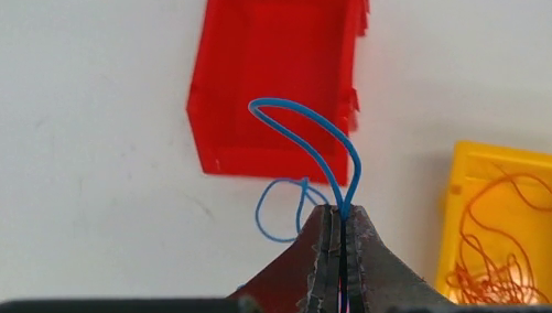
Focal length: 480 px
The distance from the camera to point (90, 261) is 17.5 inches.
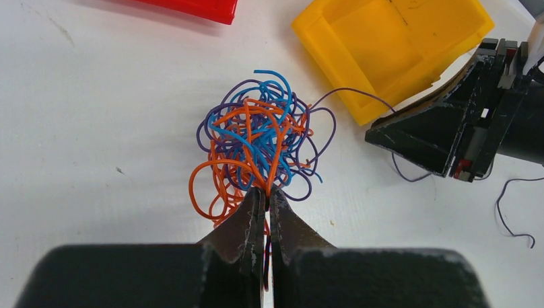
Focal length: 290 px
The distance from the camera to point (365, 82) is 10.7 inches.
